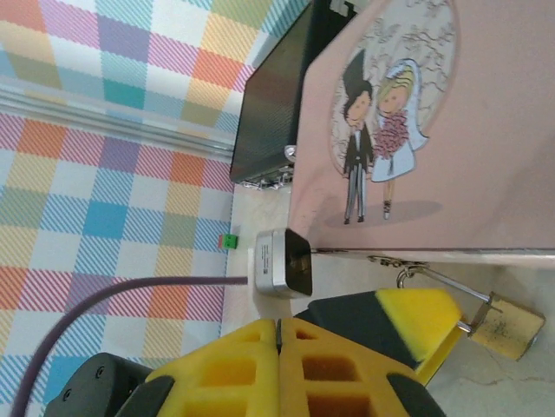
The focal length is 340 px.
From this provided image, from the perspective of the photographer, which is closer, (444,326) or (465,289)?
(444,326)

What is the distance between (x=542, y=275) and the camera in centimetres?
18.6

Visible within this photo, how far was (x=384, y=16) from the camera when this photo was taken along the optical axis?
8.57 inches

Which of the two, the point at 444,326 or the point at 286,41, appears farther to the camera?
the point at 286,41

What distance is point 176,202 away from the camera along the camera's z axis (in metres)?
0.90

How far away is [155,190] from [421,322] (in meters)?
0.83

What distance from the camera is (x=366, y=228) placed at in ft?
0.66

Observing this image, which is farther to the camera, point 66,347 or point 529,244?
point 66,347

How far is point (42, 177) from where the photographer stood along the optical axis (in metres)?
0.79

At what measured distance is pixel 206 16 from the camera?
0.57 meters

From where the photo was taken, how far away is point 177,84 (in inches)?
29.05

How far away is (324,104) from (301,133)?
0.139 feet

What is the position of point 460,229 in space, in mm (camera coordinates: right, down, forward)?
(77, 8, 139)

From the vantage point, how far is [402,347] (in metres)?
0.15

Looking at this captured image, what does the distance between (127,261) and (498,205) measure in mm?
824

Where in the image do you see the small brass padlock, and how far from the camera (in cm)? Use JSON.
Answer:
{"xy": [507, 326], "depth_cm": 18.4}

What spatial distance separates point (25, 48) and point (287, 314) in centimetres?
76.0

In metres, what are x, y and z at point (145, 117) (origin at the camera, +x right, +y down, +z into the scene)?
(-0.328, -0.235, 0.867)

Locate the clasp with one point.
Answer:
[401,263]
